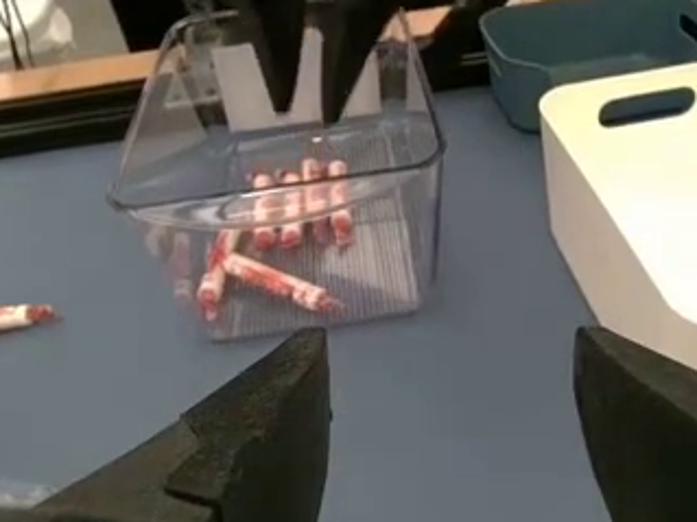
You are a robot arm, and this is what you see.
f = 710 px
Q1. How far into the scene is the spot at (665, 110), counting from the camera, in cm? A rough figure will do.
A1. around 40 centimetres

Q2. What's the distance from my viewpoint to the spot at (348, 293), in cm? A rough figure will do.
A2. around 36 centimetres

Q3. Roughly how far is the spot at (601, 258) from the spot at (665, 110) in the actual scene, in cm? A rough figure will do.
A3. around 13 centimetres

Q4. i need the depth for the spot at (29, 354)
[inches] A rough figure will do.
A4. around 16 inches

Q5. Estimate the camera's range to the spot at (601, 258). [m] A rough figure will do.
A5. around 0.32 metres

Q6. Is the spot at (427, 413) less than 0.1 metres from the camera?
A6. no

